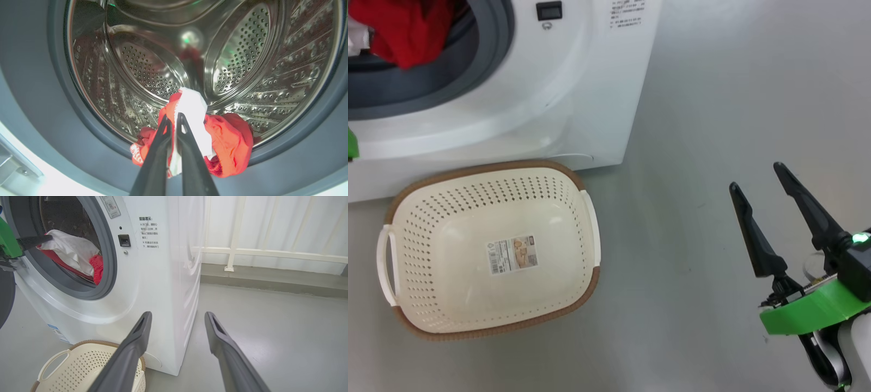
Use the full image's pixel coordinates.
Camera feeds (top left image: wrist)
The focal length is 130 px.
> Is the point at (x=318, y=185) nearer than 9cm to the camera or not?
No.
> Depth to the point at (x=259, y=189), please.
Approx. 17.0cm.
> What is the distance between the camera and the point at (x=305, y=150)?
Approx. 13.7cm.
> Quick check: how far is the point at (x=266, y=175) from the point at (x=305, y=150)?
Approx. 6.1cm.
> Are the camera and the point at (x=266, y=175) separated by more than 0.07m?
Yes.
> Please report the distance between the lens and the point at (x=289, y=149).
Approx. 15.6cm.
